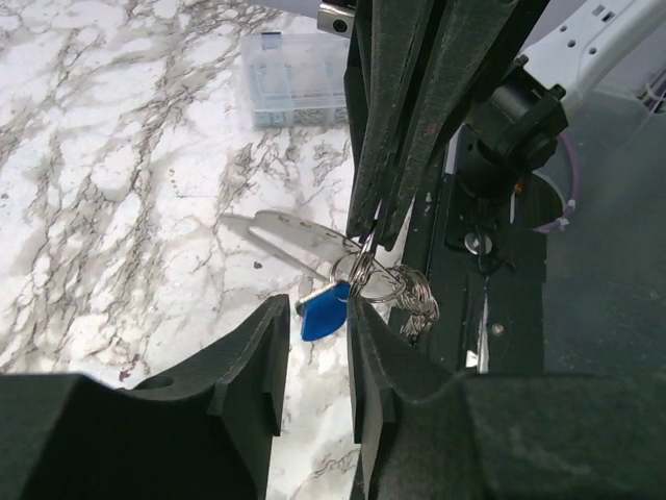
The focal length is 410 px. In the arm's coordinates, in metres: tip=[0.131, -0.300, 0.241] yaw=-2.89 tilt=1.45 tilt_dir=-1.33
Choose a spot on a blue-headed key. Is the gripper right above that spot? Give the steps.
Blue-headed key: pixel (323, 313)
Going straight down, the gripper lands at: (314, 331)
Error right in the image ≈ 0.004 m
Error up in the image ≈ 0.006 m
Image right, in the arm's axes = (cos(yaw), sin(yaw)) = (cos(-2.89), sin(-2.89)) = (-0.969, -0.249)
Image up, in the arm's axes = (-sin(yaw), cos(yaw)) = (0.249, -0.969)
Move = error right × image right + error up × image up = 0.004 × (-0.969, -0.249) + 0.006 × (0.249, -0.969) = (-0.002, -0.007) m
Goal = tip + move = (0.131, -0.300) + (-0.002, -0.007) = (0.129, -0.307) m
Distance to move = √((-0.002)² + (-0.007)²) = 0.007 m
Lined up (within 0.02 m)? 0.007 < 0.02, so yes
